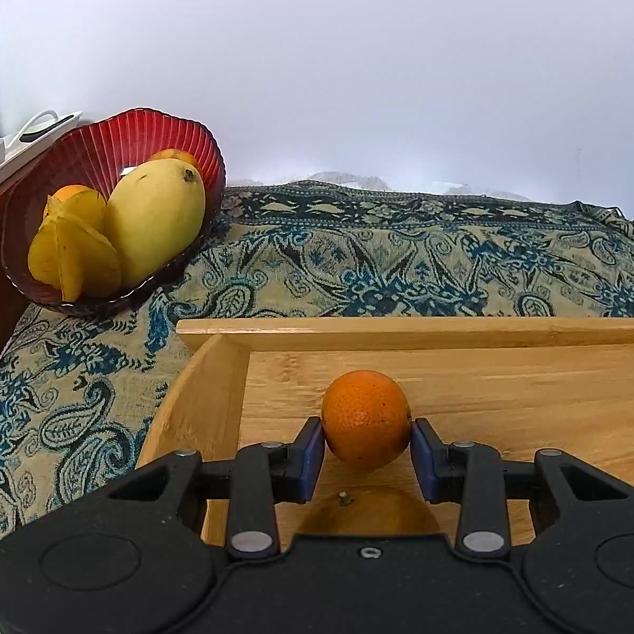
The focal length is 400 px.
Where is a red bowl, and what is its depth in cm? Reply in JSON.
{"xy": [90, 155], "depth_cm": 30.4}
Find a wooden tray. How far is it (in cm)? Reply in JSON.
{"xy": [611, 393], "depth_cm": 22.0}
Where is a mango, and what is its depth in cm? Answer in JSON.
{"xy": [157, 205], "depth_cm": 24.2}
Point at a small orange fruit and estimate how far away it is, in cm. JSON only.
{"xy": [364, 407], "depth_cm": 13.9}
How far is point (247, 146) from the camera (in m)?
0.460
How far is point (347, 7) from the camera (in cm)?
34.3
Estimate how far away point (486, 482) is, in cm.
8.3
